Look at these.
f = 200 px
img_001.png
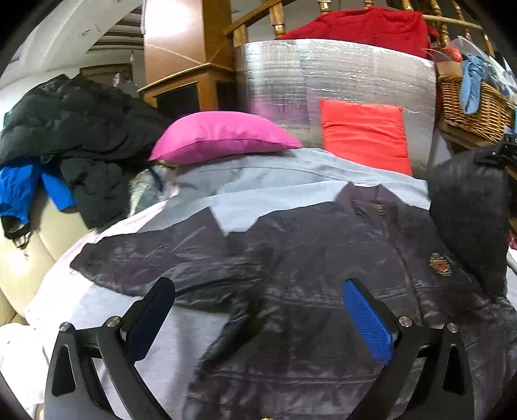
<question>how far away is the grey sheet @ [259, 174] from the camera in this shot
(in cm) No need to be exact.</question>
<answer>53 centimetres</answer>
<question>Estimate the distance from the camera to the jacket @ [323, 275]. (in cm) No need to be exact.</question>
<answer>25 centimetres</answer>
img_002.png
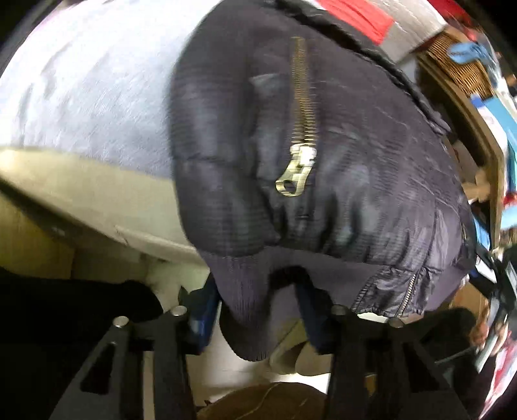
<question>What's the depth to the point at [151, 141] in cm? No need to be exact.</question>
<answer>9 centimetres</answer>
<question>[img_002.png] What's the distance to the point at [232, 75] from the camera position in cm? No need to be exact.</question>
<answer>7 centimetres</answer>
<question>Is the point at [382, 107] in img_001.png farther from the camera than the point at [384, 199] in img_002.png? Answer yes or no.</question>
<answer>yes</answer>
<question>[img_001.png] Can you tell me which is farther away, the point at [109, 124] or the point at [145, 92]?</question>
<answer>the point at [145, 92]</answer>
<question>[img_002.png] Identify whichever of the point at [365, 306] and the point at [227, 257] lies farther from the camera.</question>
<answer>the point at [365, 306]</answer>
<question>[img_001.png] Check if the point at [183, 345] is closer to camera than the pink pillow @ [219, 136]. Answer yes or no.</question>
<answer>yes</answer>
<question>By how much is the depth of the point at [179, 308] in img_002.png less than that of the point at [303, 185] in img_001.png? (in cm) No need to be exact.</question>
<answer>43 centimetres</answer>
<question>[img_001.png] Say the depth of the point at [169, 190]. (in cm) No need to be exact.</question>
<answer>58 centimetres</answer>
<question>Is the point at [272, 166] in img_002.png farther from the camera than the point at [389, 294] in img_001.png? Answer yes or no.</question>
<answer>no</answer>
